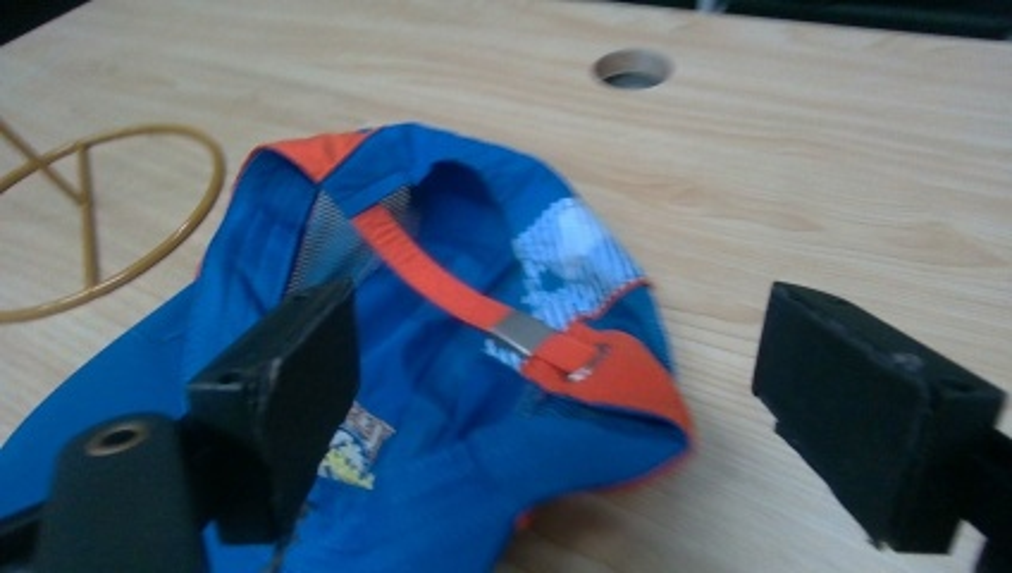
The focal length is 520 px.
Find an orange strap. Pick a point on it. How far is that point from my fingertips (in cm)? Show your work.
Where the fingertips would meet: at (546, 316), depth ≈ 11.2 cm
Orange strap: at (593, 364), depth ≈ 17.5 cm
Ahead = object depth - fingertip depth = 17.5 - 11.2 = 6.3 cm
Right of the fingertips ≈ 2.1 cm
Down from the fingertips ≈ 2.0 cm
Distance = √(ahead² + right² + down²) = √(6.3² + 2.1² + 2.0²) = 6.9 cm
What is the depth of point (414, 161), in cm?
22.6
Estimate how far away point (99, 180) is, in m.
0.319
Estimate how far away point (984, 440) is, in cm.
6.2
